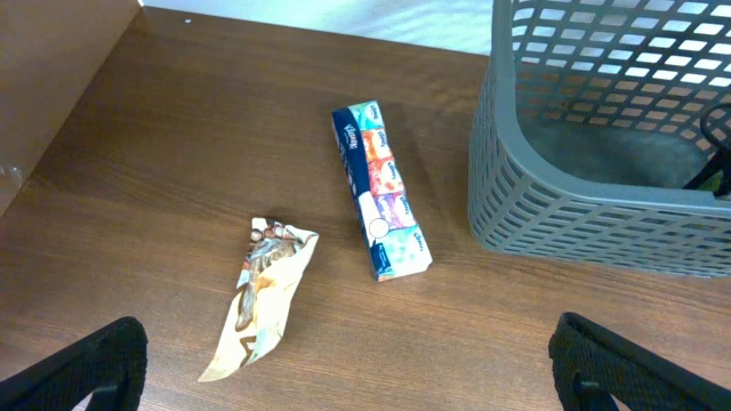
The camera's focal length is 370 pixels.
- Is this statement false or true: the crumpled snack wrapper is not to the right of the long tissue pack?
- true
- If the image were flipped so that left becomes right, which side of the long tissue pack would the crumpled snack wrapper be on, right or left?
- right
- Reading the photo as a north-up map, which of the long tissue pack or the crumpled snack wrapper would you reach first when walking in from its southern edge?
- the crumpled snack wrapper
